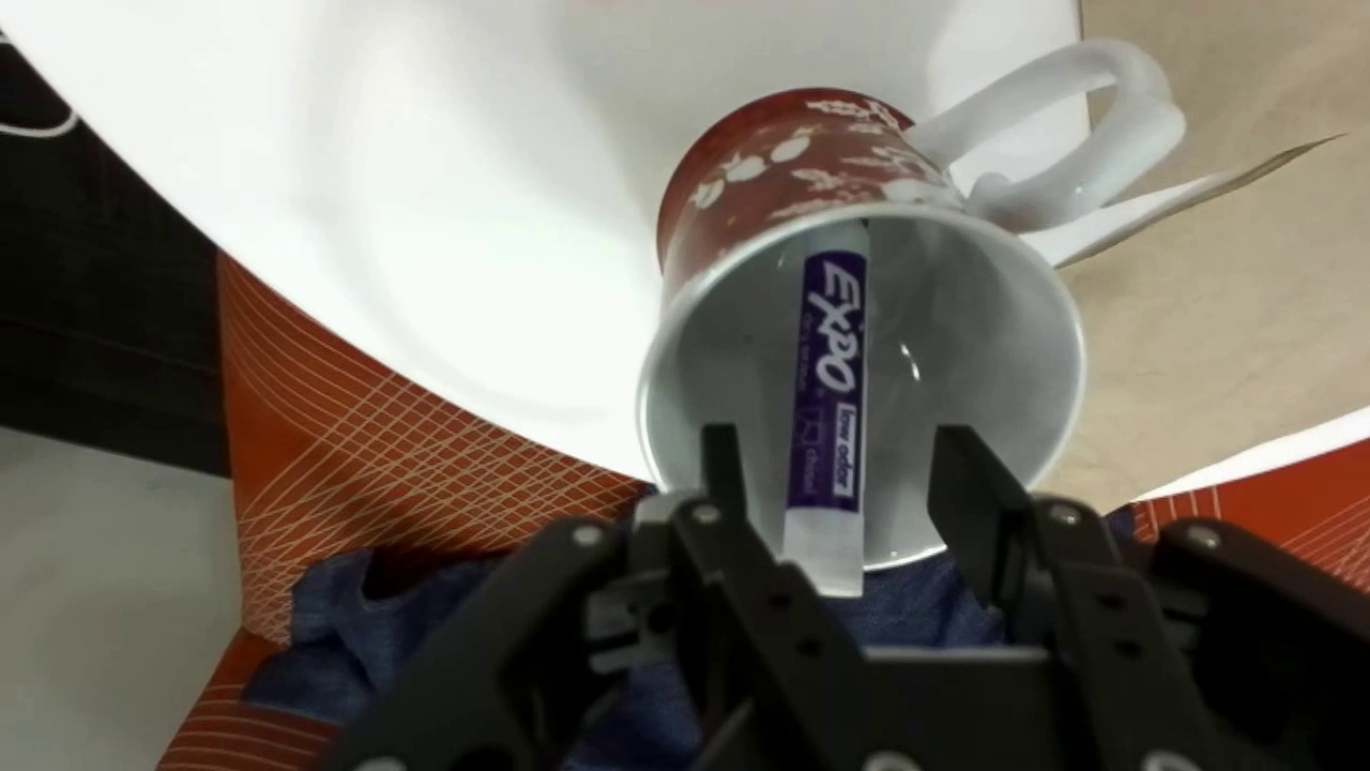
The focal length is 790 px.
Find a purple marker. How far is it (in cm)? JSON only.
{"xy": [825, 523], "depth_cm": 16.7}
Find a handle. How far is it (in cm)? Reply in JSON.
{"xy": [1139, 132], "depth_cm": 14.1}
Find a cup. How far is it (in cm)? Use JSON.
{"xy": [816, 159], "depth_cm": 16.7}
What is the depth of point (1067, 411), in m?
0.162
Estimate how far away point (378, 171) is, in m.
0.225
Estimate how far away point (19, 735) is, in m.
0.803
